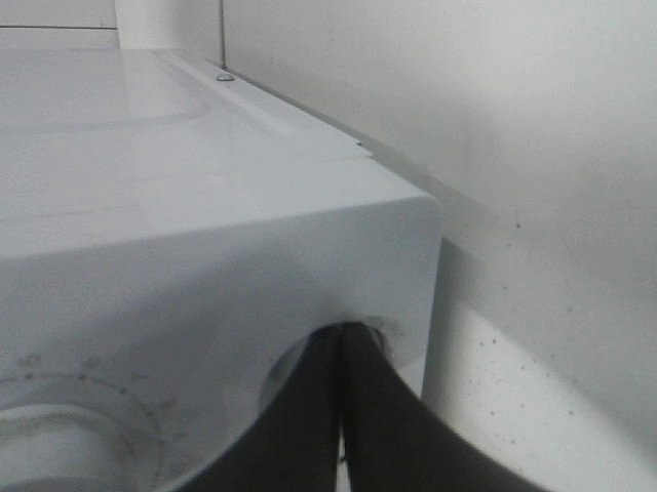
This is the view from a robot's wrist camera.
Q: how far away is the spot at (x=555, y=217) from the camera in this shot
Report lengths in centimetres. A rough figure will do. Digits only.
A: 11
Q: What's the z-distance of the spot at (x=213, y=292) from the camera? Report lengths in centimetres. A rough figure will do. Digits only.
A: 10
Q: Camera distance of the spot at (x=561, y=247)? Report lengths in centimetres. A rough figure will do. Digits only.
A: 11
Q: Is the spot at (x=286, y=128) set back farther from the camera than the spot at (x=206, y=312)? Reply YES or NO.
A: YES.
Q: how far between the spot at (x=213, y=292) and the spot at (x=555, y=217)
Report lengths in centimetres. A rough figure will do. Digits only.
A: 7
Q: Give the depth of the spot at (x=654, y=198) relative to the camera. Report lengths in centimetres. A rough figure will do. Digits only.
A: 9
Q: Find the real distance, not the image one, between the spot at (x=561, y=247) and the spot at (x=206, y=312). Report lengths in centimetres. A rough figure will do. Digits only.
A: 7
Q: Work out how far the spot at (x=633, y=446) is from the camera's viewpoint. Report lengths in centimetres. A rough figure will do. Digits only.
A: 10
